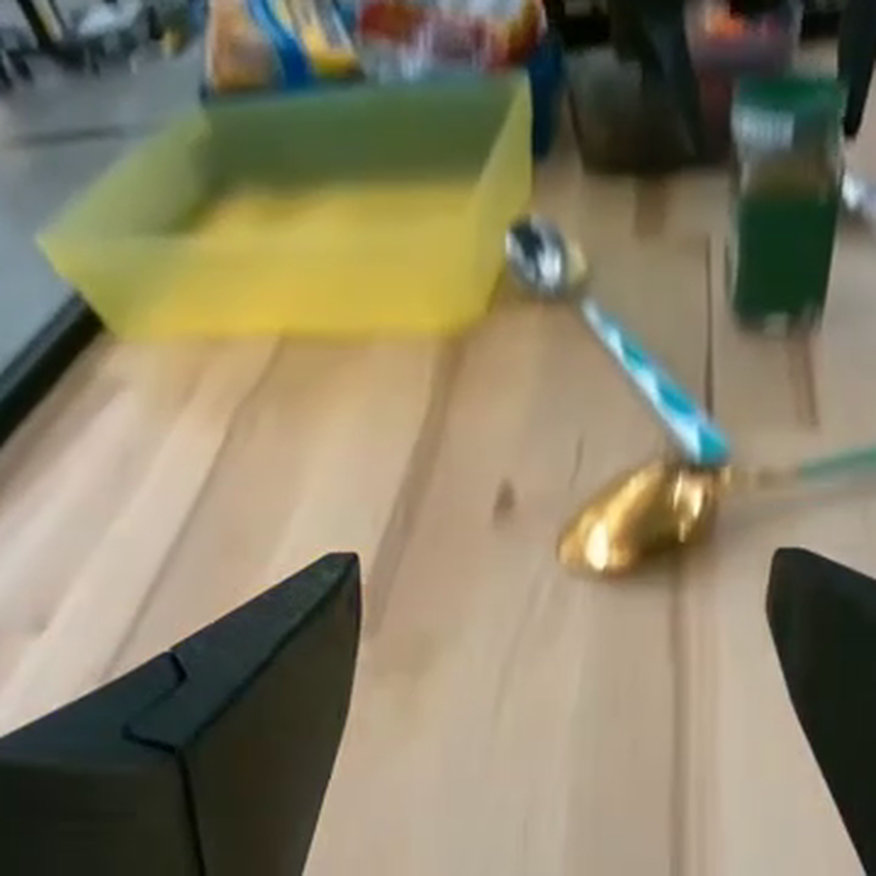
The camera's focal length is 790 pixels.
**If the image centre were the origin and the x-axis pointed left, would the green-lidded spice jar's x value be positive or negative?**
negative

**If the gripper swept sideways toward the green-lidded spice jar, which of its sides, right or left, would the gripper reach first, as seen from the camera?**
left

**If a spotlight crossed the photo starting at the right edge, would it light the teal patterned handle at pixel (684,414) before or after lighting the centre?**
before

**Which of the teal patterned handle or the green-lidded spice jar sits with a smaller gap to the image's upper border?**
the green-lidded spice jar

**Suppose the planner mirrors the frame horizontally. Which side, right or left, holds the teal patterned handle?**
left

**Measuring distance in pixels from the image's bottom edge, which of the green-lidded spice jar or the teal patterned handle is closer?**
the teal patterned handle

